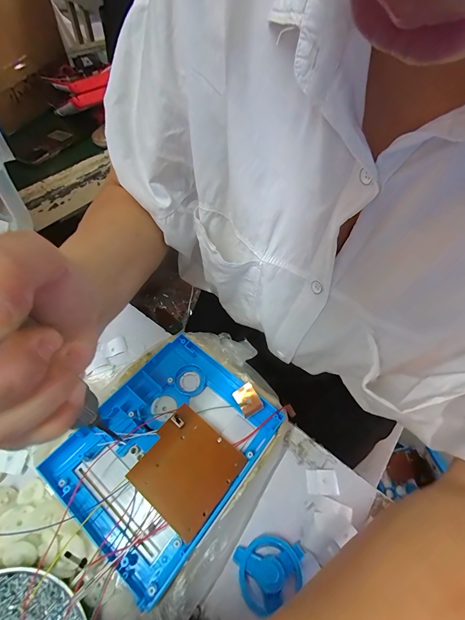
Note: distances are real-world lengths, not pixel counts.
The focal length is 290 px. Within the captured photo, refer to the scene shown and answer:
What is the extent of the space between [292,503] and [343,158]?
0.285 m

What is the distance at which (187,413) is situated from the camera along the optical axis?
264mm

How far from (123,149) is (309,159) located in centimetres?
17.1

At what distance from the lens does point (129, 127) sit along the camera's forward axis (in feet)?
0.856

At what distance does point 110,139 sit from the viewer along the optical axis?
0.263m

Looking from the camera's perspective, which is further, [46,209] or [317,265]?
[46,209]

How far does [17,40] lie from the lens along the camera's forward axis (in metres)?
0.530

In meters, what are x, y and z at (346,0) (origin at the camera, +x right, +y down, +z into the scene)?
(0.052, -0.141, 0.133)

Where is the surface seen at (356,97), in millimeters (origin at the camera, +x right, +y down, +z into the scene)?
(66, -113, 154)

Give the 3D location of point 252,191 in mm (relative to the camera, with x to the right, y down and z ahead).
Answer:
(15, -92, 225)

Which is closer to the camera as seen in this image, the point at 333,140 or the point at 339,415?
the point at 333,140

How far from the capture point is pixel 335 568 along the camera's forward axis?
16.4 centimetres

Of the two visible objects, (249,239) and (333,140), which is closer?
(333,140)

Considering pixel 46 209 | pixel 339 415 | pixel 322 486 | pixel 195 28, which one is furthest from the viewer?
pixel 46 209

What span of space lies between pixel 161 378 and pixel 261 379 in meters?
0.100

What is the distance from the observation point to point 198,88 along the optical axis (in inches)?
8.49

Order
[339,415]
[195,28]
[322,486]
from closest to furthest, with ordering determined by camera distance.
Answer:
[195,28]
[322,486]
[339,415]

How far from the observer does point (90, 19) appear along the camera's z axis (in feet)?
4.629

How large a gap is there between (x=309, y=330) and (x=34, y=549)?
0.922 ft

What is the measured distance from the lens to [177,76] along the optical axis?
215mm

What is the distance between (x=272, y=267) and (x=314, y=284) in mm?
38

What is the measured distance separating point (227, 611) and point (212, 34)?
41.4 cm

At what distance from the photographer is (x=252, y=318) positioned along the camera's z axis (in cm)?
30.7
